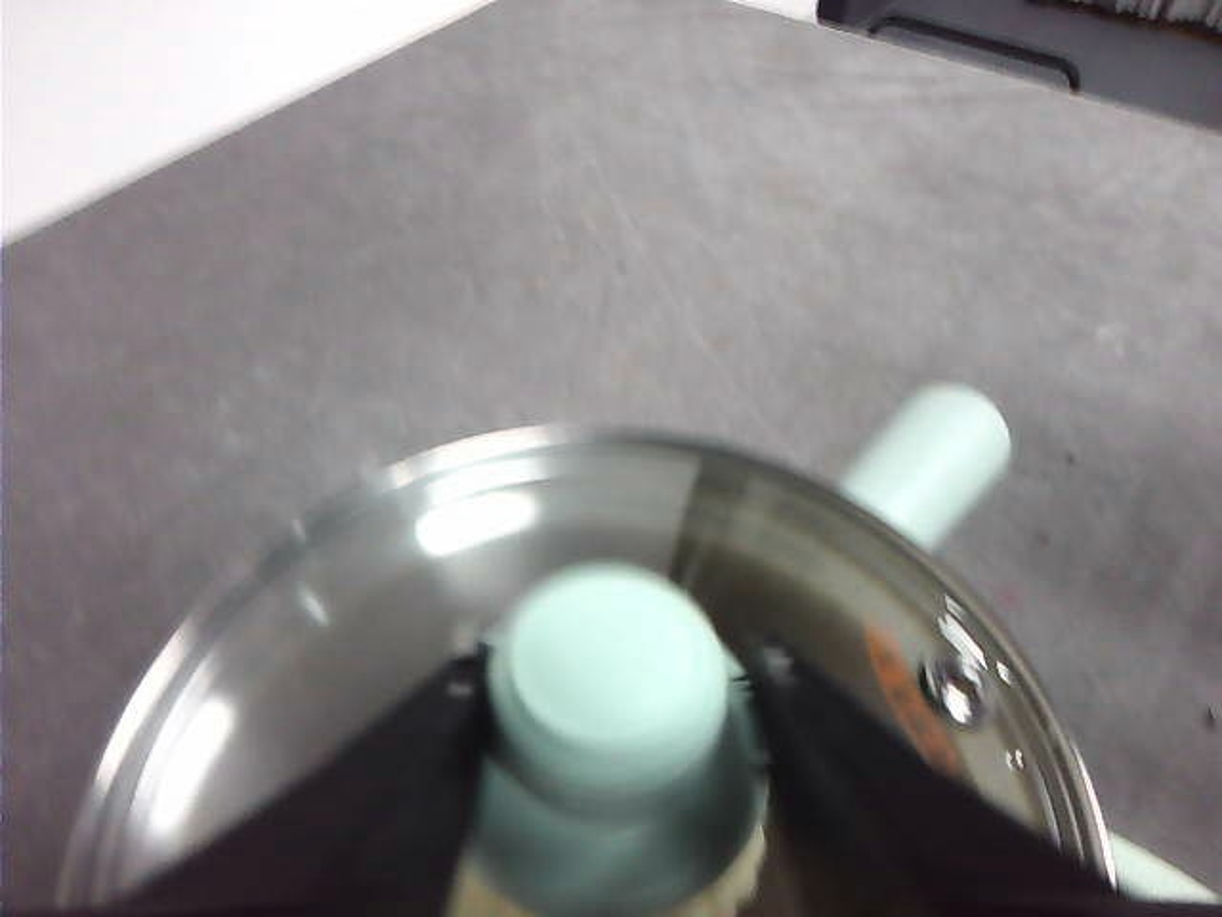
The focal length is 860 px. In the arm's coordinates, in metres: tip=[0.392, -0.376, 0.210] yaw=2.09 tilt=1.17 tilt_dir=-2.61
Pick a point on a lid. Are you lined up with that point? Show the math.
Lid: pixel (392, 581)
Spot straight below the gripper: (632, 668)
Error right in the picture ≈ -0.049 m
Error up in the picture ≈ 0.042 m
Picture right, in the arm's axes = (cos(yaw), sin(yaw)) = (cos(2.09), sin(2.09)) = (-0.496, 0.868)
Picture up, in the arm's axes = (-sin(yaw), cos(yaw)) = (-0.868, -0.496)
Move = error right × picture right + error up × picture up = -0.049 × (-0.496, 0.868) + 0.042 × (-0.868, -0.496) = (-0.012, -0.063) m
Goal = tip + move = (0.392, -0.376) + (-0.012, -0.063) = (0.380, -0.439) m
Distance to move = √((-0.012)² + (-0.063)²) = 0.064 m
Lined up (within 0.02 m)? 0.064 ≥ 0.02, so no
